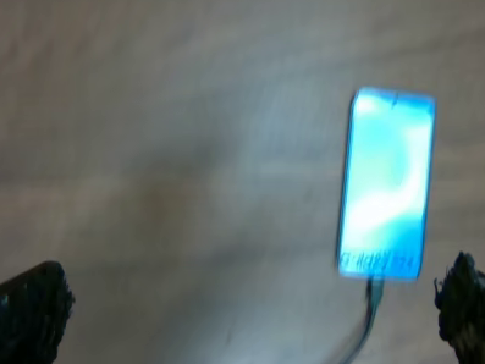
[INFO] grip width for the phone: 7 centimeters.
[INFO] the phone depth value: 35 centimeters.
